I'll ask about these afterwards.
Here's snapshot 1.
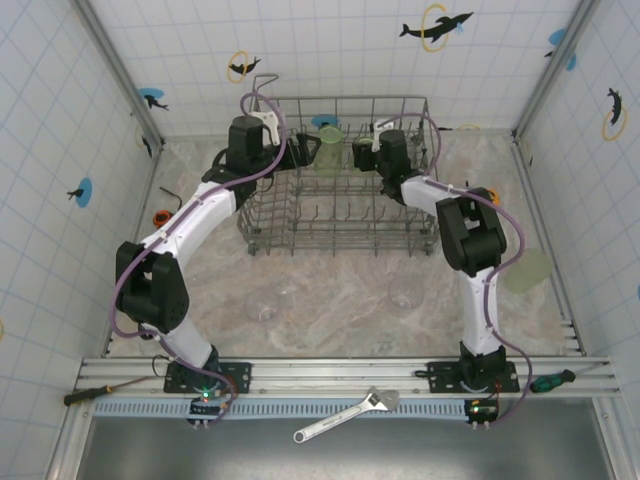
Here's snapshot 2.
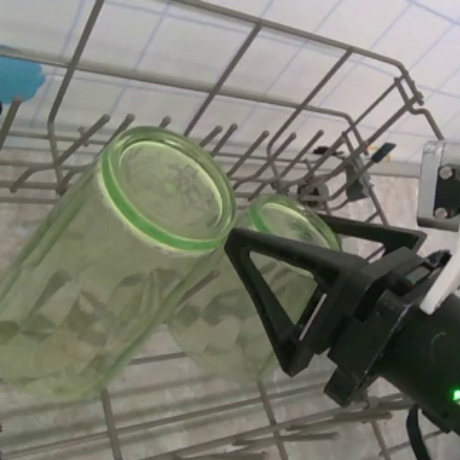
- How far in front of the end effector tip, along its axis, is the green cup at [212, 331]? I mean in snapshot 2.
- 20.6 centimeters from the fingertips.
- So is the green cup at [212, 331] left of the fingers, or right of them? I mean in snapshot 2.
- Left, I think.
